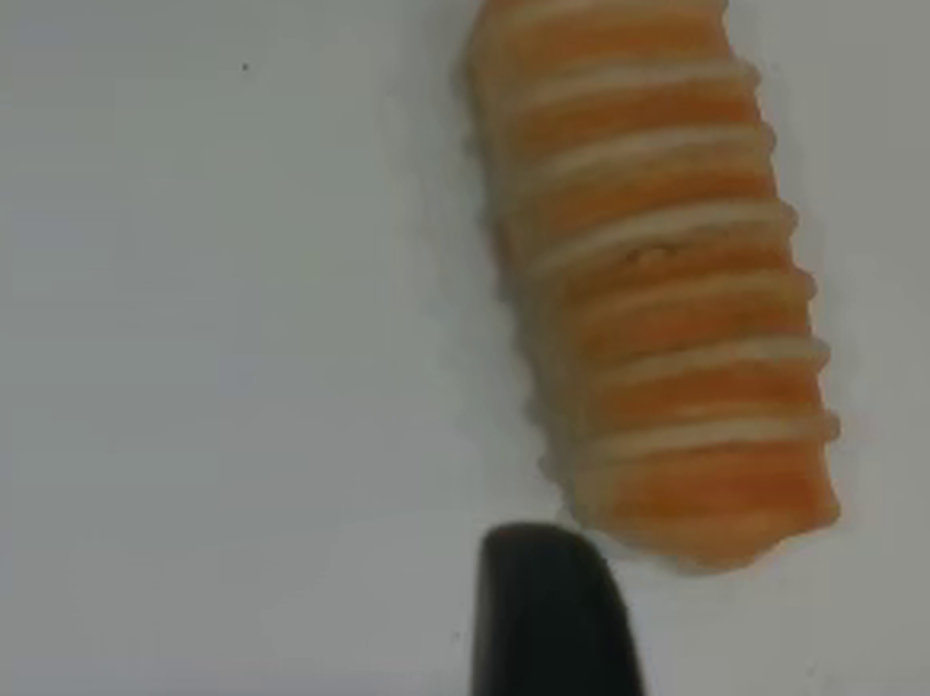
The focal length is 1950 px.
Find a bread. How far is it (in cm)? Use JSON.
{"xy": [659, 292], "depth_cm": 42.1}
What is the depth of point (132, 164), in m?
0.478
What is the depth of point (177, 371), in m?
0.463
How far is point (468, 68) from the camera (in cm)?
46.7
